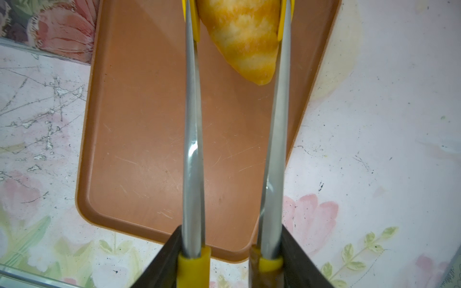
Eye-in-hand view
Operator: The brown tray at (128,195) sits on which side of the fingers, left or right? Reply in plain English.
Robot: I'd say left.
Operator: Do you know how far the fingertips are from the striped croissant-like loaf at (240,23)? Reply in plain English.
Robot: Looks like 116 mm.
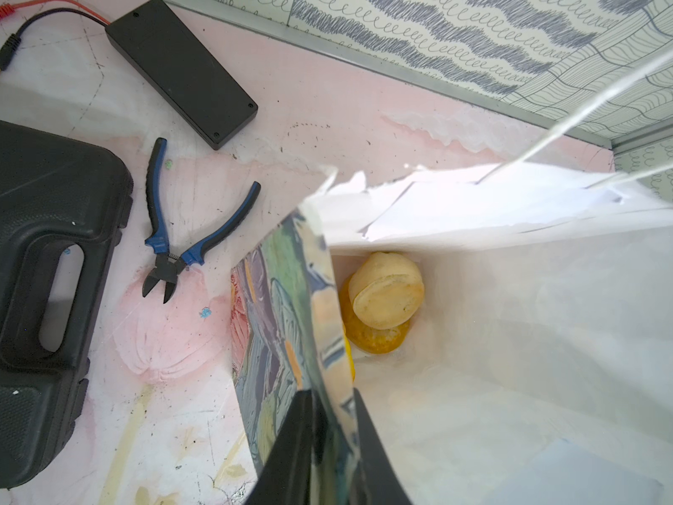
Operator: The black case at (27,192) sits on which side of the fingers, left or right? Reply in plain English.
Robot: I'd say left.
